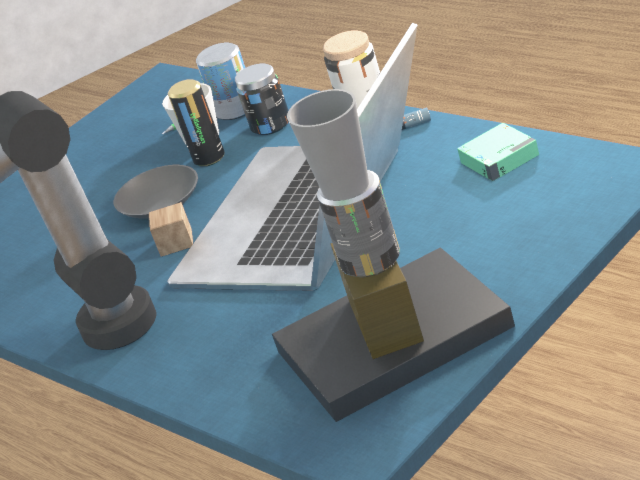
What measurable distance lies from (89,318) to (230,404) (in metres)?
0.29

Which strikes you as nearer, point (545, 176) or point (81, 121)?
point (545, 176)

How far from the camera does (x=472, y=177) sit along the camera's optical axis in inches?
79.86

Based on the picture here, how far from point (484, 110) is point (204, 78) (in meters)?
1.77

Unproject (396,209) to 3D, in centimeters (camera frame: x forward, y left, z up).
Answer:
(201.4, -10.8, 4.3)

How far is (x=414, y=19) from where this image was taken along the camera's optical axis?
180.67 inches

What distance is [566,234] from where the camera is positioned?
1.85 meters

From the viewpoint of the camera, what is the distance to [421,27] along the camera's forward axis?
4527 millimetres

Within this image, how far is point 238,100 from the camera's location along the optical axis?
235.5cm

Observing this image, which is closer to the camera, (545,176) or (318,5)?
(545,176)

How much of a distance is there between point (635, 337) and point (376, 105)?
1.33m

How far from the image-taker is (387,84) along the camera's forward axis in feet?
6.35

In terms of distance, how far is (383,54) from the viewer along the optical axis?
14.582 feet

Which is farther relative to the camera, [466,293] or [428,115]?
[428,115]

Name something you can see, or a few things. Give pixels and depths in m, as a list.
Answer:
- box [383,310]: 1.665 m
- can [361,231]: 1.638 m

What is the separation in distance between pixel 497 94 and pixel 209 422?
8.125 ft

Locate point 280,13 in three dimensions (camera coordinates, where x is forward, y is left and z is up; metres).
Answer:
(4.915, 0.136, 0.780)

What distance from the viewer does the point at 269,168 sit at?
218.3cm
